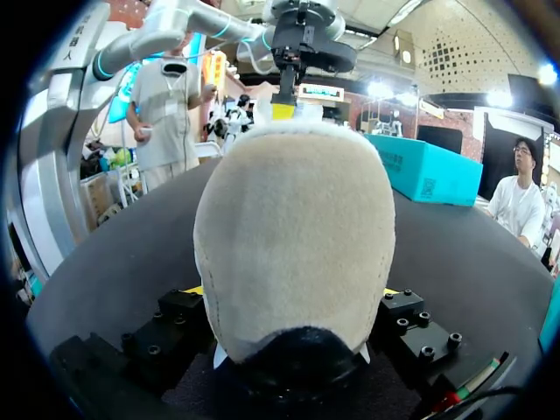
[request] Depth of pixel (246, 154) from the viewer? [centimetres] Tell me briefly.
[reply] In this image, the depth of pixel (246, 154) is roughly 5.3 cm.
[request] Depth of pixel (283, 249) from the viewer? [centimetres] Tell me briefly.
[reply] In this image, the depth of pixel (283, 249) is roughly 5.1 cm.
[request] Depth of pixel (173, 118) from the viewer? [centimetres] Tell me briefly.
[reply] In this image, the depth of pixel (173, 118) is roughly 70.4 cm.
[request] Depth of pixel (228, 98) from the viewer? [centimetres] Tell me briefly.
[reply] In this image, the depth of pixel (228, 98) is roughly 449.1 cm.
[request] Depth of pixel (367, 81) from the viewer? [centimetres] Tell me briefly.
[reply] In this image, the depth of pixel (367, 81) is roughly 486.9 cm.
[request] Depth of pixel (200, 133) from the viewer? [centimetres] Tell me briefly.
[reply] In this image, the depth of pixel (200, 133) is roughly 377.6 cm.
